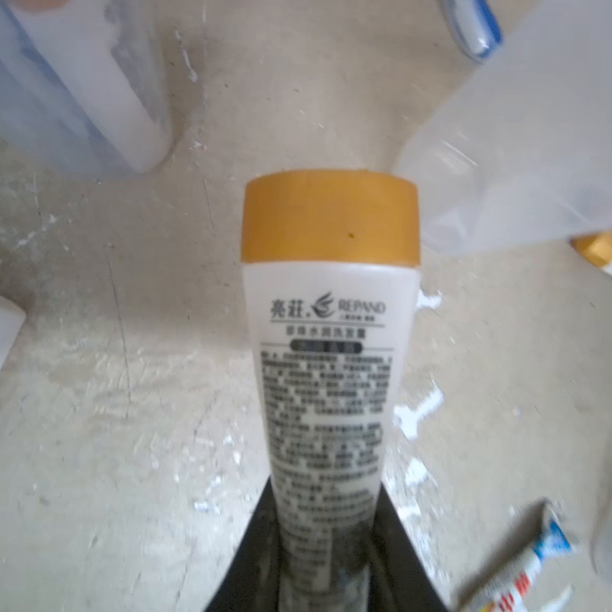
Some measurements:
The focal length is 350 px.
Prompt: Ignore everything else; how wide is the lid at <332, 215>? (in mm)
Response: 18 mm

Prompt: How much does the lid at <332, 215> measure along its longest side?
A. 38 mm
B. 78 mm
Response: A

